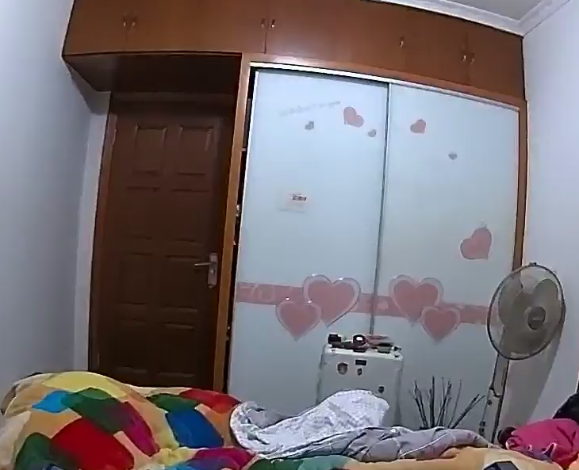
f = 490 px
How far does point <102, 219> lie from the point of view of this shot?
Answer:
119.2 in
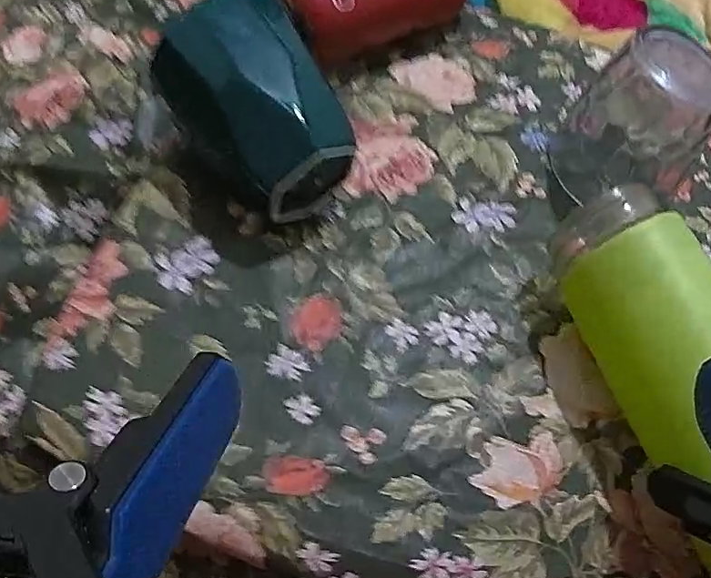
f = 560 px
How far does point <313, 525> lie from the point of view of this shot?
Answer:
7.6 in
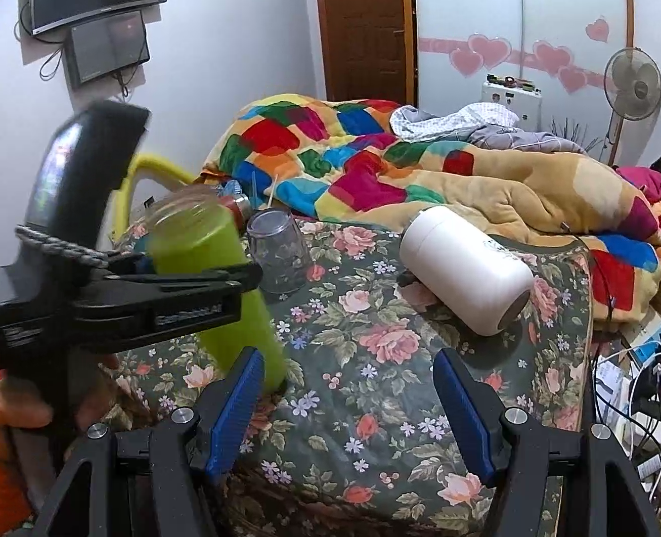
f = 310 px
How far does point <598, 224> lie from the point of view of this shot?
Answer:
19.2 in
